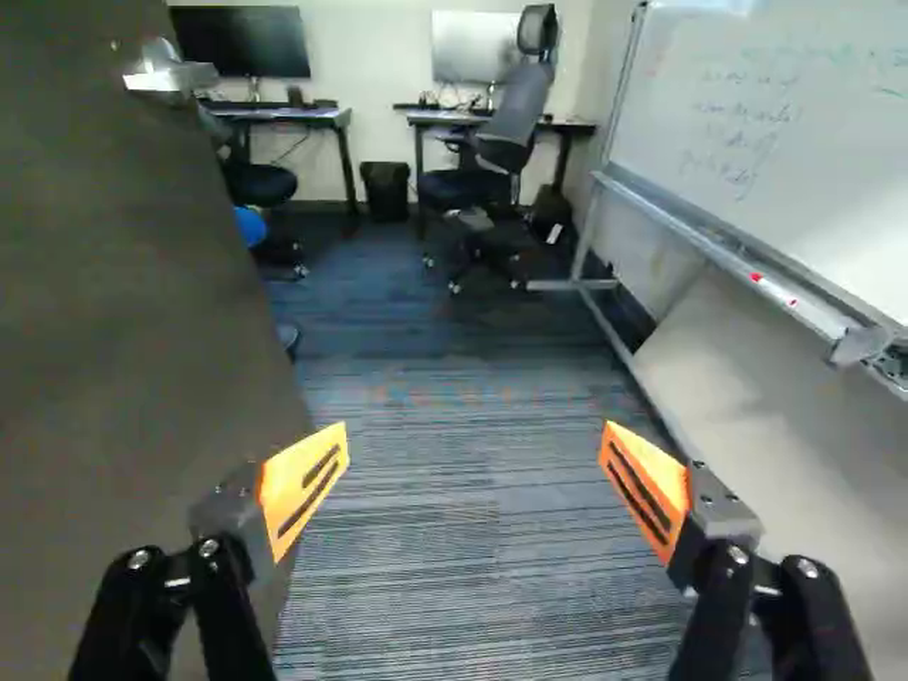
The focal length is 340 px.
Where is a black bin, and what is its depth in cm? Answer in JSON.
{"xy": [386, 178], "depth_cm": 255.3}
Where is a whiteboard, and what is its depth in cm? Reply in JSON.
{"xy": [763, 112], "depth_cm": 77.8}
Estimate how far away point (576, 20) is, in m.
2.223
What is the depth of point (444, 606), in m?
0.822
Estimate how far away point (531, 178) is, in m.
2.817
